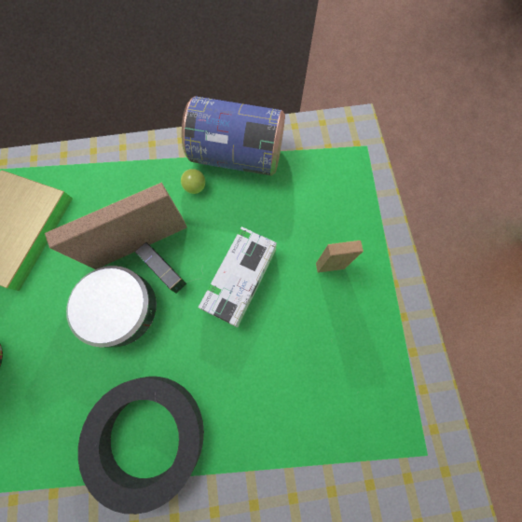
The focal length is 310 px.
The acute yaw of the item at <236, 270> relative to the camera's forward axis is 25 degrees.
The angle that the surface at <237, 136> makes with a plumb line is 55 degrees.
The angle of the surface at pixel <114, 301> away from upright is 90 degrees.
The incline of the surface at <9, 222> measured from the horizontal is 0 degrees.
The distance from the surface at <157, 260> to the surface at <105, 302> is 6.7cm.
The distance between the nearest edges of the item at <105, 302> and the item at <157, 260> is 1.4cm.
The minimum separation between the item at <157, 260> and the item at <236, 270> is 3.2cm.
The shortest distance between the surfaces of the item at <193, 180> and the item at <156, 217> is 2.8cm.
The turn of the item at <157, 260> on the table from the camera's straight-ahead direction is 46 degrees.
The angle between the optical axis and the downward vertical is 16 degrees.
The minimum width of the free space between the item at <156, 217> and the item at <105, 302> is 1.4cm.
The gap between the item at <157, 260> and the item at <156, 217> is 0.6cm.
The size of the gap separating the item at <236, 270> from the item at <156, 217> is 6.6cm.
